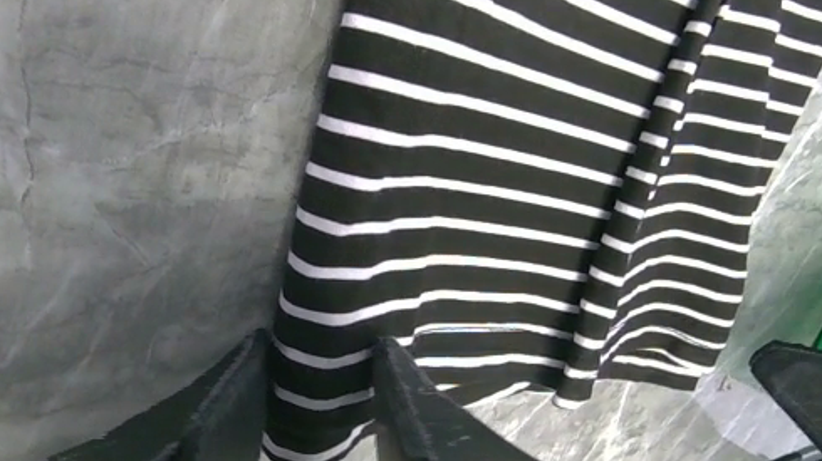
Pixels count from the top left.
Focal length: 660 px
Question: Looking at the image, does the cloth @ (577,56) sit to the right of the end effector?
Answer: Yes

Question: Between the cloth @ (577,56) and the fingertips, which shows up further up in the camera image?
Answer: The cloth @ (577,56)

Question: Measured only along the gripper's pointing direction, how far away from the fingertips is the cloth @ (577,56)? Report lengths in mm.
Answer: 57

